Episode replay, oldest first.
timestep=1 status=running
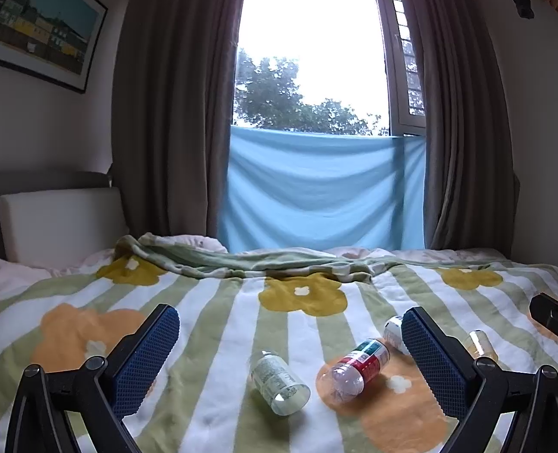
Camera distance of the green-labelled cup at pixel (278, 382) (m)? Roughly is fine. 0.32 m
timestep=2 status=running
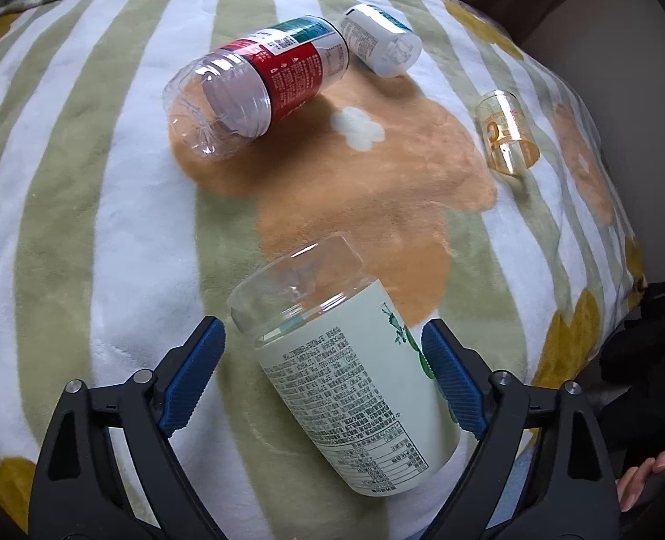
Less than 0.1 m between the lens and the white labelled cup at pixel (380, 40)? no
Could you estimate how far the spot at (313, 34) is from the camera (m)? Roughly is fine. 0.13 m
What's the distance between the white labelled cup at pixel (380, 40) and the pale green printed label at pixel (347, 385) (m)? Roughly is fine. 0.27 m
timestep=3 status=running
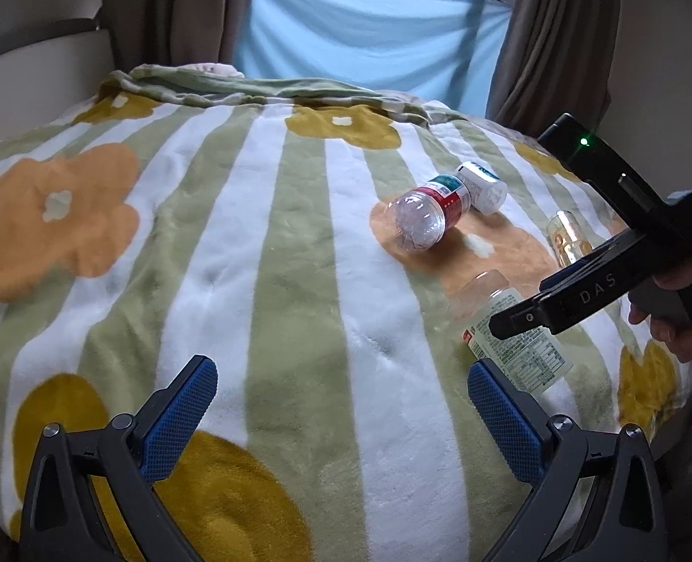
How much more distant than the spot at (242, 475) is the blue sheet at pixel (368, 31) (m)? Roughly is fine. 0.70 m
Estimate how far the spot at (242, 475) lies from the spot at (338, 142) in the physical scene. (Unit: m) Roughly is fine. 0.51 m
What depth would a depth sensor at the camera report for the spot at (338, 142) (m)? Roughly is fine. 0.50 m
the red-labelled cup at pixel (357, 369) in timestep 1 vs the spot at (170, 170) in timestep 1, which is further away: the spot at (170, 170) in timestep 1
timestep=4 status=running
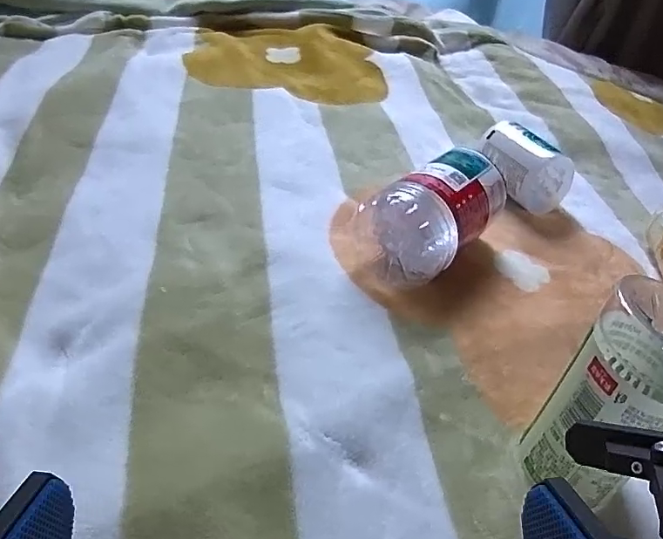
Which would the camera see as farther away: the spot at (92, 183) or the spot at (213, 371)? the spot at (92, 183)
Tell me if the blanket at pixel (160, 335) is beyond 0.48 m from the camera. no
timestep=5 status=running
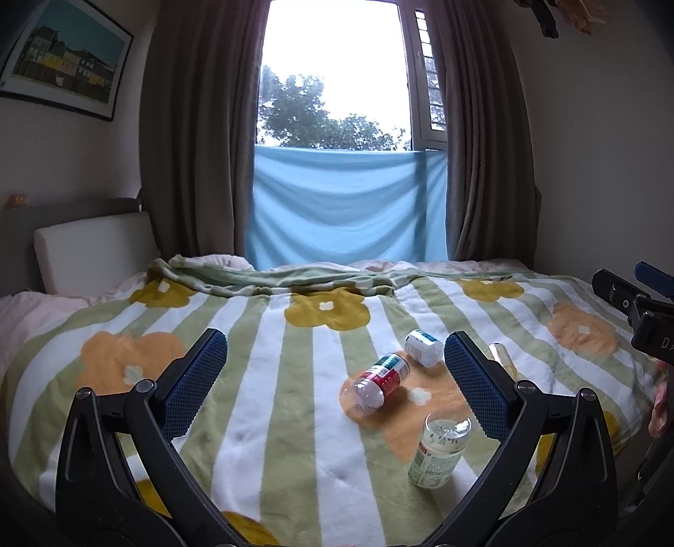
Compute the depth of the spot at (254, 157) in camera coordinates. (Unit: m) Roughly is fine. 1.10 m
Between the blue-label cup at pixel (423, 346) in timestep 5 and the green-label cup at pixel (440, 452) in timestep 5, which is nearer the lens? the green-label cup
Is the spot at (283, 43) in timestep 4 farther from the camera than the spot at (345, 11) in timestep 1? no
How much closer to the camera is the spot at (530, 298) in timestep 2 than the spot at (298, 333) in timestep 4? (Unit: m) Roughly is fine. 0.10 m
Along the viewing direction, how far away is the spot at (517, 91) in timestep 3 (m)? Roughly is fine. 0.87 m
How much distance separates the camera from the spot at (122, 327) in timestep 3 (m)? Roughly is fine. 0.18 m
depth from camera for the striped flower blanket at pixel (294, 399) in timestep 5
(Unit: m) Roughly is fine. 0.41 m
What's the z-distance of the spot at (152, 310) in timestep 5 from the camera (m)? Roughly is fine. 0.57 m
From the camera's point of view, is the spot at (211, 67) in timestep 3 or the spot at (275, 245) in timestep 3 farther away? the spot at (211, 67) in timestep 3
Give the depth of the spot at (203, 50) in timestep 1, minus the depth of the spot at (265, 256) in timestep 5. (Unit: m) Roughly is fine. -0.32 m
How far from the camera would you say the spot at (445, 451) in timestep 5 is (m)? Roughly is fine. 0.21 m
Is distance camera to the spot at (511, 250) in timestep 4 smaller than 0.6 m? yes
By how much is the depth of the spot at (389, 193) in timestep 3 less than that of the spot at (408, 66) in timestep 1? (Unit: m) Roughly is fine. 0.79 m
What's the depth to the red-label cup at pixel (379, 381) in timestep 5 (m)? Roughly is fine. 0.38 m
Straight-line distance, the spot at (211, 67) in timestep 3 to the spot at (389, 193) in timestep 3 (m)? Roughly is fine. 0.65 m
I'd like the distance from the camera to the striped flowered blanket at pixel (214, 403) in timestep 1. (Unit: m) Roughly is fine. 0.33 m
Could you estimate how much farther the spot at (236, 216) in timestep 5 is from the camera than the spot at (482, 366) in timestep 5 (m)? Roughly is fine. 1.04 m
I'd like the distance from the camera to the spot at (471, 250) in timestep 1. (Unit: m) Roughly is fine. 1.08 m
